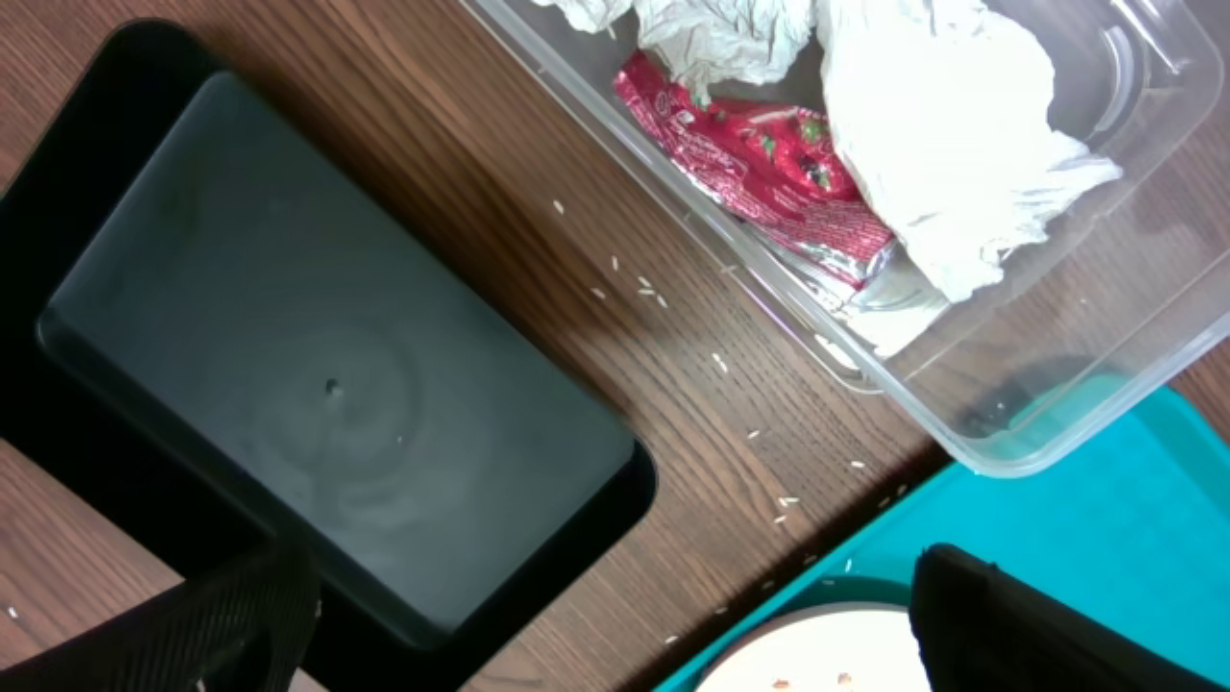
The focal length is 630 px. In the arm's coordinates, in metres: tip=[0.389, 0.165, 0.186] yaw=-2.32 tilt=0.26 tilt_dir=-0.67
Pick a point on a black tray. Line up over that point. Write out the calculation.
Black tray: pixel (195, 508)
Where the gripper would land: (623, 340)
Error right in the image ≈ -0.207 m
Error up in the image ≈ -0.086 m
Image right, in the arm's axes = (cos(yaw), sin(yaw)) = (cos(-2.32), sin(-2.32)) = (-0.681, -0.732)
Image up, in the arm's axes = (-sin(yaw), cos(yaw)) = (0.732, -0.681)
Move = error right * image right + error up * image up = -0.207 * (-0.681, -0.732) + (-0.086) * (0.732, -0.681) = (0.078, 0.210) m
Target = tip + move = (0.389, 0.165) + (0.078, 0.210) = (0.467, 0.375) m
Distance to move = sqrt(0.078^2 + 0.210^2) = 0.224 m
Lined up already (within 0.02 m)? 0.224 >= 0.02, so no
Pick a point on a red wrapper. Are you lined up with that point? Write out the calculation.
Red wrapper: pixel (750, 147)
Where the gripper would land: (623, 340)
Error right in the image ≈ 0.047 m
Error up in the image ≈ 0.080 m
Image right, in the arm's axes = (cos(yaw), sin(yaw)) = (cos(-2.32), sin(-2.32)) = (-0.681, -0.732)
Image up, in the arm's axes = (-sin(yaw), cos(yaw)) = (0.732, -0.681)
Move = error right * image right + error up * image up = 0.047 * (-0.681, -0.732) + 0.080 * (0.732, -0.681) = (0.027, -0.089) m
Target = tip + move = (0.389, 0.165) + (0.027, -0.089) = (0.416, 0.076) m
Distance to move = sqrt(0.027^2 + (-0.089)^2) = 0.093 m
Lined up (within 0.02 m)? 0.093 >= 0.02, so no
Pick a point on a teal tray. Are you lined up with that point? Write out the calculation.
Teal tray: pixel (1104, 529)
Where the gripper would land: (623, 340)
Error right in the image ≈ 0.228 m
Error up in the image ≈ -0.086 m
Image right, in the arm's axes = (cos(yaw), sin(yaw)) = (cos(-2.32), sin(-2.32)) = (-0.681, -0.732)
Image up, in the arm's axes = (-sin(yaw), cos(yaw)) = (0.732, -0.681)
Move = error right * image right + error up * image up = 0.228 * (-0.681, -0.732) + (-0.086) * (0.732, -0.681) = (-0.218, -0.108) m
Target = tip + move = (0.389, 0.165) + (-0.218, -0.108) = (0.171, 0.057) m
Distance to move = sqrt((-0.218)^2 + (-0.108)^2) = 0.243 m
Lined up (within 0.02 m)? 0.243 >= 0.02, so no
